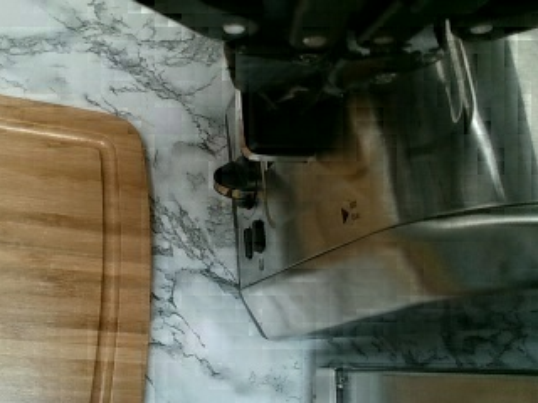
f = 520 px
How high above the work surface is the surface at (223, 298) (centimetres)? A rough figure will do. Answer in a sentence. Its height is 0 centimetres.
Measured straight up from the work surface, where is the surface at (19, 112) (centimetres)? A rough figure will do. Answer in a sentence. It's 2 centimetres up.
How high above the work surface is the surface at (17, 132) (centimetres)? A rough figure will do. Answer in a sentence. Its height is 2 centimetres.
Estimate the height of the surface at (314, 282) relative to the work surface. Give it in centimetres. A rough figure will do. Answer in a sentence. It's 11 centimetres up.
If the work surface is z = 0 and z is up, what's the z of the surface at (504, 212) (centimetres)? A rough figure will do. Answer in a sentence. Its height is 18 centimetres.
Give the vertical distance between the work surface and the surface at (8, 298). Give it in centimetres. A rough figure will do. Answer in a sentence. It's 2 centimetres up.
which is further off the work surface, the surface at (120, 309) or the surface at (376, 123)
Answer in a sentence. The surface at (376, 123) is higher.
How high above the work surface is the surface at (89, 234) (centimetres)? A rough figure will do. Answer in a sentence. Its height is 2 centimetres.
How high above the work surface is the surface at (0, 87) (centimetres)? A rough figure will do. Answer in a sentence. It's 0 centimetres up.
